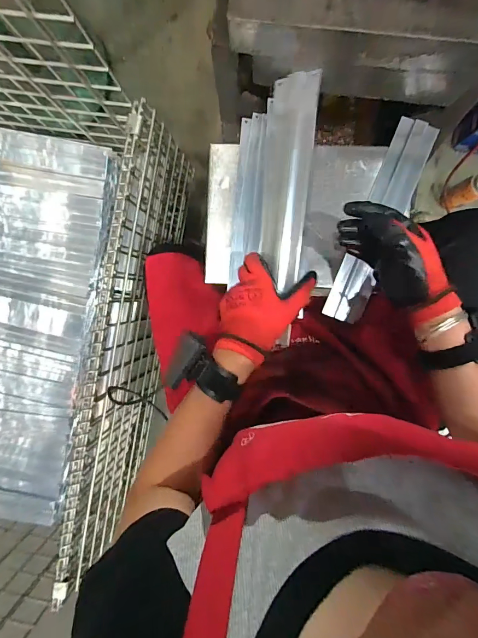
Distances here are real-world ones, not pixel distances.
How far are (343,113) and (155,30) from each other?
64.6cm

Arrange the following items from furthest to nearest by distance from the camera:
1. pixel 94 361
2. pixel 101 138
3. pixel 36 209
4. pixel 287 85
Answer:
pixel 36 209
pixel 101 138
pixel 94 361
pixel 287 85

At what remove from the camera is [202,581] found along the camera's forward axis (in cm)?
21.0

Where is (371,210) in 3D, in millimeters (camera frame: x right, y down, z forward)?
(166, -136, 441)

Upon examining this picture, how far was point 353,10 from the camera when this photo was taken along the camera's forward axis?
0.409m

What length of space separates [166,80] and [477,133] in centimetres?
92.8

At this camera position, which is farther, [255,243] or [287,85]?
[255,243]

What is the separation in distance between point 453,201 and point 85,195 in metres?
1.119

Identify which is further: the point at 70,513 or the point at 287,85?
the point at 70,513

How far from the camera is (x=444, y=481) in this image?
0.252 m

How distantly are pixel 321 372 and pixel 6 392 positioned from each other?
0.918 metres

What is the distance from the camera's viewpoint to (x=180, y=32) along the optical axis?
1086 millimetres

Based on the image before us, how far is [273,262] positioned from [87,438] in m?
0.493

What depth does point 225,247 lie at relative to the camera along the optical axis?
0.576 m

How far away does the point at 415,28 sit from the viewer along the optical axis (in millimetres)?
406

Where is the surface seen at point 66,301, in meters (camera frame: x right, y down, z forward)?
(-0.555, -0.058, 1.138)

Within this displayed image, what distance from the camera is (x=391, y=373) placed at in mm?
481

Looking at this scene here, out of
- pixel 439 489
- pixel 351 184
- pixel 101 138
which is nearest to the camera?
pixel 439 489

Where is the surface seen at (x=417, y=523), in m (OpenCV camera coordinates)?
(0.117, 0.134, 0.233)

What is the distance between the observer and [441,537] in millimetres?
224

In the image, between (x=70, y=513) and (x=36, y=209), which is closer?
(x=70, y=513)

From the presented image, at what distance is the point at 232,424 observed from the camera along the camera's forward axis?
0.434m

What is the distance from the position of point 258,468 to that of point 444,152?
47.45 inches
